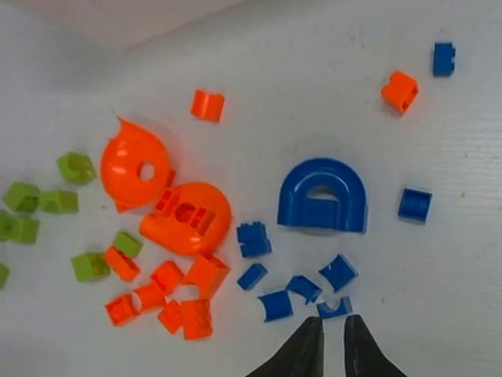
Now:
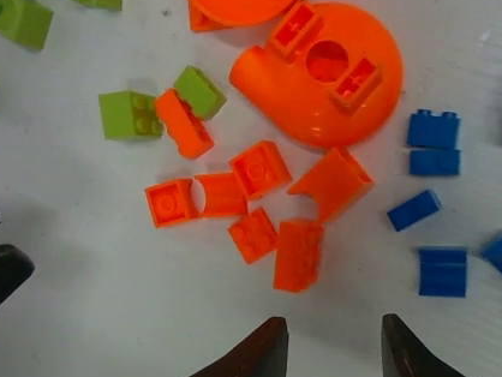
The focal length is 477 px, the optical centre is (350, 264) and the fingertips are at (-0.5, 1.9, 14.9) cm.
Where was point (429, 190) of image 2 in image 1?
[254, 263]
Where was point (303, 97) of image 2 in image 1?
[179, 233]
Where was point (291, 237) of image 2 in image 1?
[190, 309]
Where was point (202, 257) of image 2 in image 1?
[144, 336]
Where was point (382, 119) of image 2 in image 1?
[224, 233]
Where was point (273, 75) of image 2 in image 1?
[161, 225]
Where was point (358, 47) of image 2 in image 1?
[199, 201]
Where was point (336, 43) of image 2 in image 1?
[189, 203]
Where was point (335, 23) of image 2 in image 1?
[187, 193]
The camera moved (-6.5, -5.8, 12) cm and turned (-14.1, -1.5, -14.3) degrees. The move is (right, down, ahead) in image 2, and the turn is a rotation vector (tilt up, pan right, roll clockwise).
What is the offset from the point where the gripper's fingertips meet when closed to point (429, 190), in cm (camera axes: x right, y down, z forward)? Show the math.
Same point in image 1: (254, 263)
Lens distortion: small
With the camera's turn undone = (254, 263) rotated by (14.1, 1.5, 14.3) degrees = (282, 121)
Parallax in x = 282 − 429 = -147 px
Pixels from centre = 282 − 350 = -68 px
Depth = (focal length × move right − pixels from centre × move ahead) ÷ parallax = (477 × (-6.5) − (-68) × 12) ÷ (-147) = (-3100.5 − (-816)) ÷ (-147) = -2284.5 ÷ (-147) = 15.5 cm
Right of the camera = (x − centre x) × depth ÷ focal length = (429 − 350) × 15.5 ÷ 477 = 2.6 cm
Down from the camera = (y − centre y) × depth ÷ focal length = (190 − 264) × 15.5 ÷ 477 = -2.4 cm
Offset = (right, down, depth) − fingertips = (2.6, -2.4, 15.5) − (-0.5, 1.9, 14.9) = (3.1, -4.3, 0.6) cm
Between the fingers? no
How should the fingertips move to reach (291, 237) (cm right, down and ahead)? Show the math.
Same point in image 1: (190, 309)
Lens distortion: small
With the camera's turn undone = (190, 309) rotated by (14.1, 1.5, 14.3) degrees = (210, 152)
Parallax in y = 152 − 237 = -85 px
Pixels from centre = 152 − 264 = -112 px
Depth = (focal length × move down − pixels from centre × move ahead) ÷ parallax = (477 × (-5.8) − (-112) × 12) ÷ (-85) = (-2766.6 − (-1344)) ÷ (-85) = -1422.6 ÷ (-85) = 16.7 cm
Right of the camera = (x − centre x) × depth ÷ focal length = (291 − 350) × 16.7 ÷ 477 = -2.1 cm
Down from the camera = (y − centre y) × depth ÷ focal length = (237 − 264) × 16.7 ÷ 477 = -0.9 cm
Offset = (right, down, depth) − fingertips = (-2.1, -0.9, 16.7) − (-0.5, 1.9, 14.9) = (-1.6, -2.8, 1.8) cm
Between the fingers? no
